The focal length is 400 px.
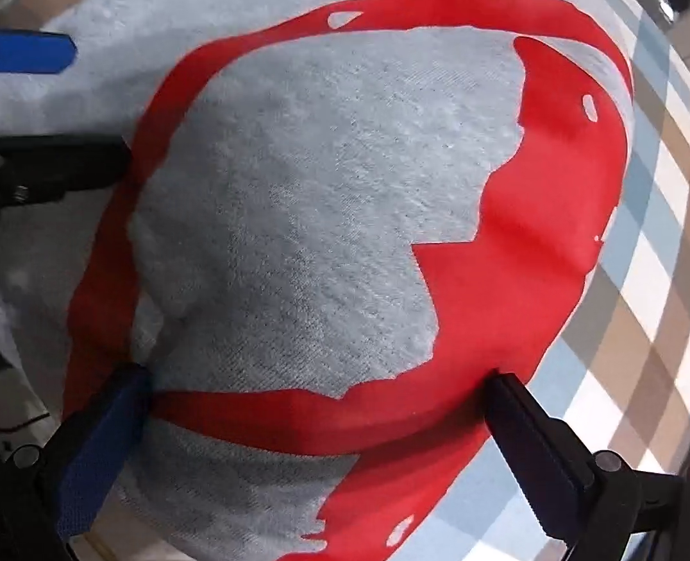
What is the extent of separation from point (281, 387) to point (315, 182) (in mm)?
54

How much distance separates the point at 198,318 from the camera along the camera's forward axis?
10.7 centimetres

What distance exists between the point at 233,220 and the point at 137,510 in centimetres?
11.3

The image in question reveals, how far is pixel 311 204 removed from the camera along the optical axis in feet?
0.332

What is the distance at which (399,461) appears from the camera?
11.2cm

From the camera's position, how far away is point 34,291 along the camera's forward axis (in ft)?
0.371

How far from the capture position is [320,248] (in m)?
0.101

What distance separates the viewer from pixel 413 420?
0.360 feet

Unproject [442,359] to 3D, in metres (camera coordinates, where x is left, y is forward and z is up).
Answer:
(-0.028, 0.109, -0.022)

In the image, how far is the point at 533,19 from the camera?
0.122 metres

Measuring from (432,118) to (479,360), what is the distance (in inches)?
2.89

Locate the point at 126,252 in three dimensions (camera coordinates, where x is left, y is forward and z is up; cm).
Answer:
(7.1, 11.4, 0.8)

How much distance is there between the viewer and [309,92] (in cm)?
10.2

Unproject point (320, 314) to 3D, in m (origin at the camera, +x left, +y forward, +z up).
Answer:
(0.006, 0.100, -0.009)

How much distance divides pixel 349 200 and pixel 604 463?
0.307 feet

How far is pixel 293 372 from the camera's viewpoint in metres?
0.100

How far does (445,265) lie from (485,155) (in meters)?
0.036
